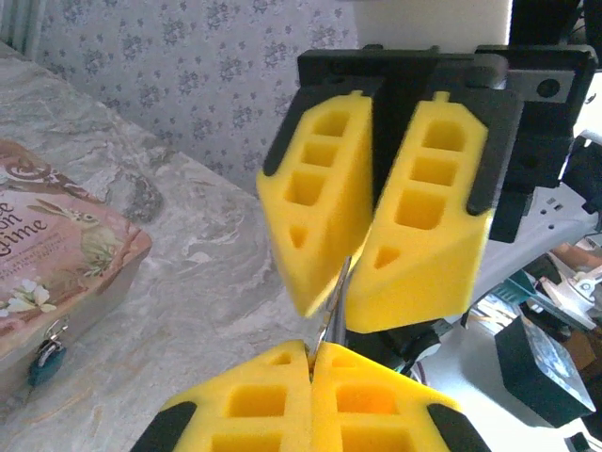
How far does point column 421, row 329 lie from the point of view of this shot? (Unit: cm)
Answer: 43.6cm
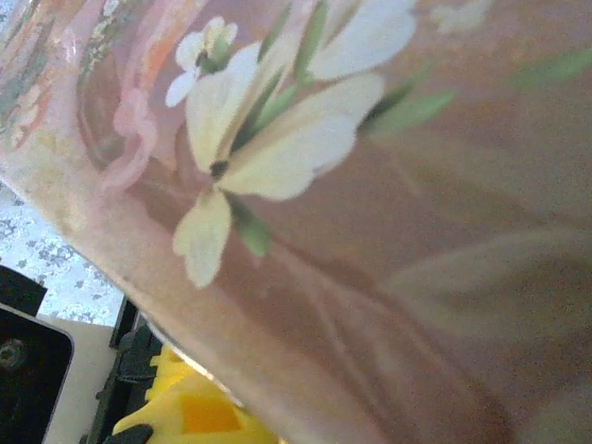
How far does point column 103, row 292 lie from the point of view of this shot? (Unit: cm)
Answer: 69.7cm
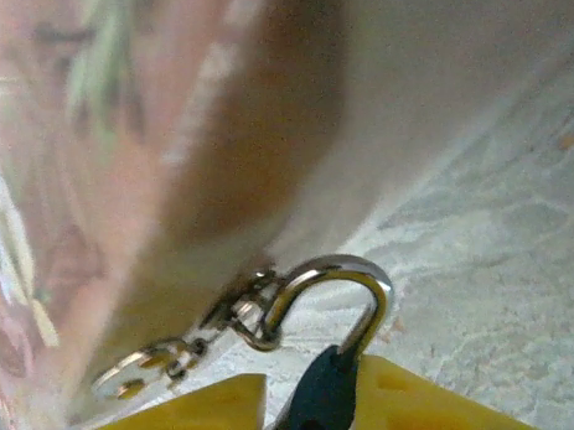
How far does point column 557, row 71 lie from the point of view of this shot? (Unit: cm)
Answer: 8.9cm
